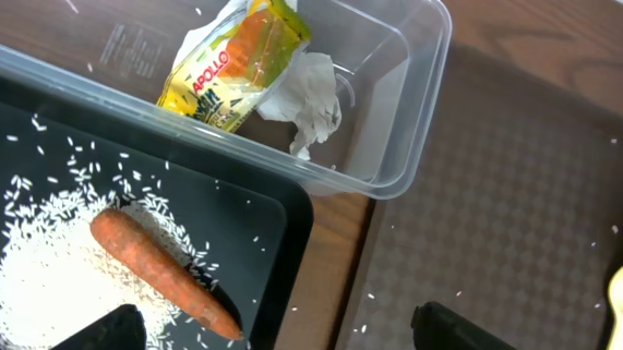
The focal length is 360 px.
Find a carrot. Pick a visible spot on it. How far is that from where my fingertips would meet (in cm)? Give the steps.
Where the fingertips would meet: pixel (273, 322), depth ≈ 9.5 cm
Carrot: pixel (119, 233), depth ≈ 22.7 cm
Forward = object depth − fingertip depth = 22.7 − 9.5 = 13.2 cm
Right of the fingertips ≈ -10.0 cm
Down from the fingertips ≈ -1.0 cm
Distance = √(forward² + right² + down²) = √(13.2² + (-10.0)² + (-1.0)²) = 16.6 cm
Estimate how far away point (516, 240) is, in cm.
31.4
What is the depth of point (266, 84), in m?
0.227
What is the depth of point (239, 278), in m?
0.266
